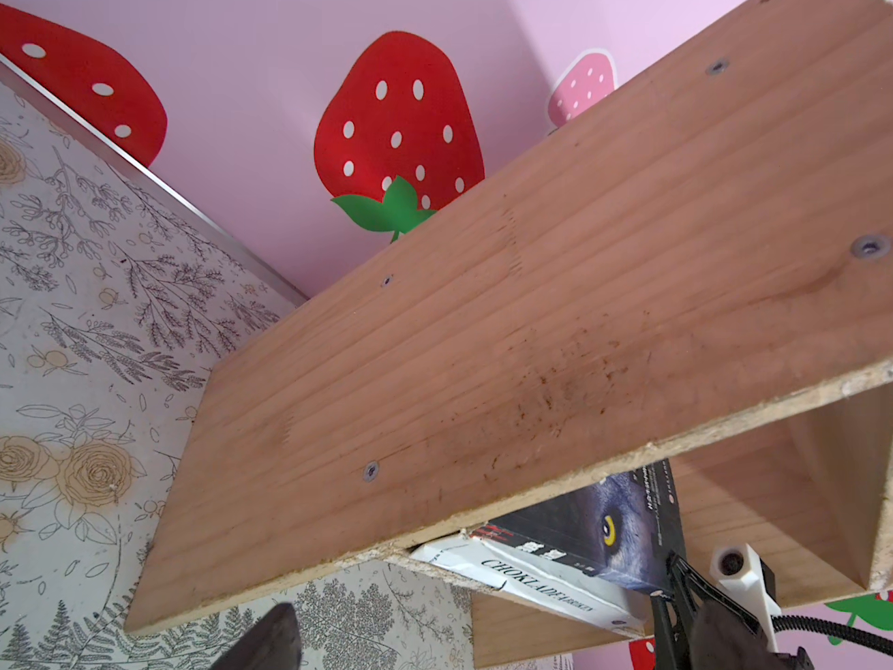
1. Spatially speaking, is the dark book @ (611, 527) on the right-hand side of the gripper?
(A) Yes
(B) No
(A)
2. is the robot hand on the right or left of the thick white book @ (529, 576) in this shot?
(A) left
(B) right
(A)
